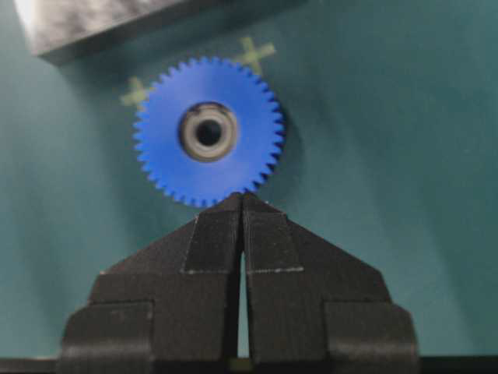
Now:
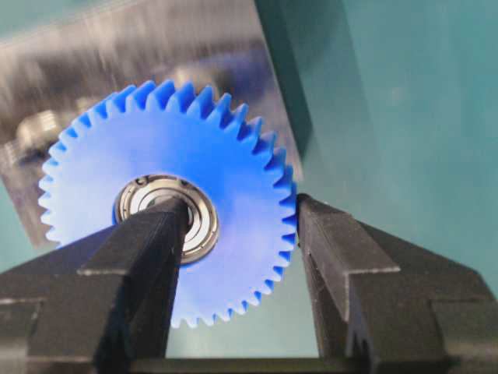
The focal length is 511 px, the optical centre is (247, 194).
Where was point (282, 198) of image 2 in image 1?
moved
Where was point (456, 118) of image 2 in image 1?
out of view
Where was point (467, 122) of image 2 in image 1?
out of view
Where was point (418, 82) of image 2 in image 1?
out of view
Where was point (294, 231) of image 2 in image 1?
moved
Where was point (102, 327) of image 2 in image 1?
on the gripper
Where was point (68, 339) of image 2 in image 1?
on the gripper
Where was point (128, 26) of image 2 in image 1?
out of view
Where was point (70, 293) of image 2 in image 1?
on the gripper
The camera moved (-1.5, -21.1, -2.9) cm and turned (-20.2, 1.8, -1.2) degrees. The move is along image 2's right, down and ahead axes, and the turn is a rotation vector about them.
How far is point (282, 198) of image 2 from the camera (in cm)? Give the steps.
In image 1: it moved, so can't triangulate
Estimated depth ≈ 15.0 cm
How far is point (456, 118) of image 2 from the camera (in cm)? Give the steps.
In image 1: out of view, so can't triangulate
Estimated depth ≈ 25.0 cm
